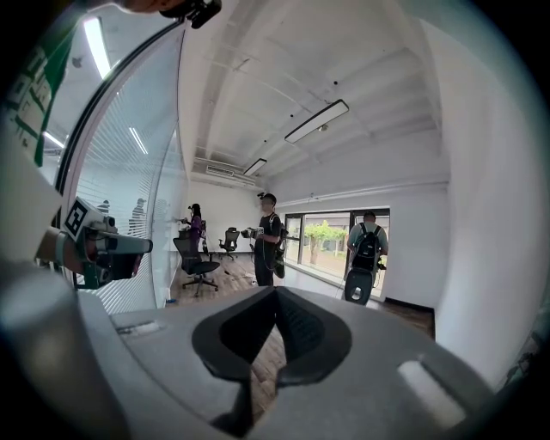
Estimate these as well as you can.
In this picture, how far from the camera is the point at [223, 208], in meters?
Approximately 4.36 m.
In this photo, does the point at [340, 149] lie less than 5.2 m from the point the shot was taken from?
Yes.
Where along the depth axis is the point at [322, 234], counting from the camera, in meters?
Approximately 3.46 m.
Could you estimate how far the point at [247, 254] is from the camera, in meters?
Approximately 4.65 m.
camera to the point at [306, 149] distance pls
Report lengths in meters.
Approximately 3.09 m.
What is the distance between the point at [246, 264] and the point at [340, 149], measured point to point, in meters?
Approximately 3.93 m.
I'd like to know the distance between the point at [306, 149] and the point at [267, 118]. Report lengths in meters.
Approximately 1.26 m.
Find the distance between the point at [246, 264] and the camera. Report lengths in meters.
Approximately 3.59 m.
